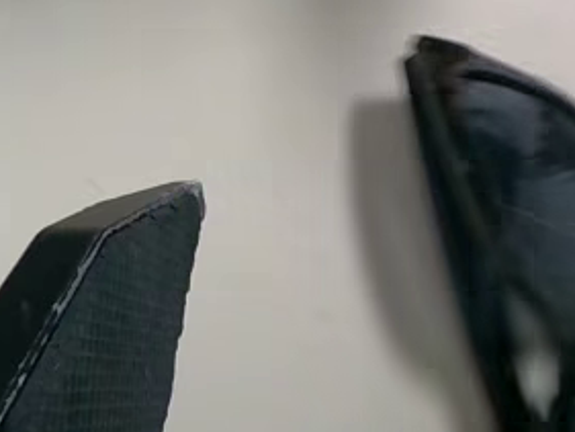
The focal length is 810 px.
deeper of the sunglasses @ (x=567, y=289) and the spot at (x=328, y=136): The spot at (x=328, y=136).
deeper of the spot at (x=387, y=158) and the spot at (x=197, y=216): The spot at (x=387, y=158).
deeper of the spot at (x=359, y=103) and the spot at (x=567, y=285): The spot at (x=359, y=103).
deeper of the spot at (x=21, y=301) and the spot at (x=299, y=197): The spot at (x=299, y=197).
